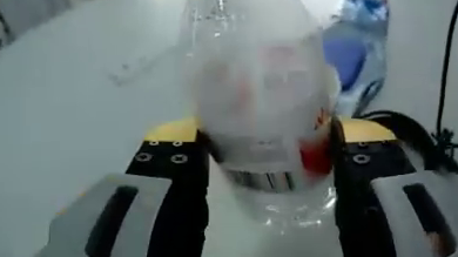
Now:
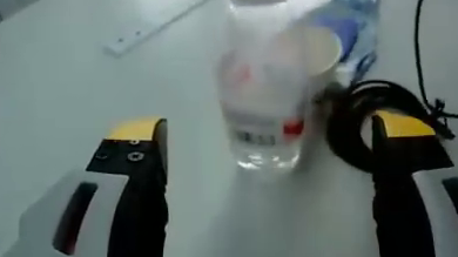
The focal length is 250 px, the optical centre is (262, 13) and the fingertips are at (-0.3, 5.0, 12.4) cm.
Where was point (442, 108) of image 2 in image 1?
[449, 138]
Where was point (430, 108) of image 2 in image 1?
[437, 139]
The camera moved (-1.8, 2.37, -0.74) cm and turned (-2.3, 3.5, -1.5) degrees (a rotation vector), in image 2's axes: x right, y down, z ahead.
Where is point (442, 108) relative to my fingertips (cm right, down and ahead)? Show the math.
In image 1: (449, 138)
Lens distortion: too large to triangulate
Depth by eye: about 20.3 cm
Right of the camera: about 19.3 cm
Down from the camera: about 10.2 cm
From the fingertips = (right, down, depth) - fingertips = (19.3, 10.2, 20.3) - (-0.3, 5.0, 12.4) = (19.6, 5.2, 7.9) cm
Between the fingers? no
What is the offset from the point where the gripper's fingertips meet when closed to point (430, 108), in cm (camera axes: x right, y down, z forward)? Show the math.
In image 1: (437, 139)
Lens distortion: too large to triangulate
Depth by eye: about 21.4 cm
Right of the camera: about 18.3 cm
Down from the camera: about 10.4 cm
From the fingertips = (right, down, depth) - fingertips = (18.3, 10.4, 21.4) - (-0.3, 5.0, 12.4) = (18.6, 5.4, 9.0) cm
Between the fingers? no
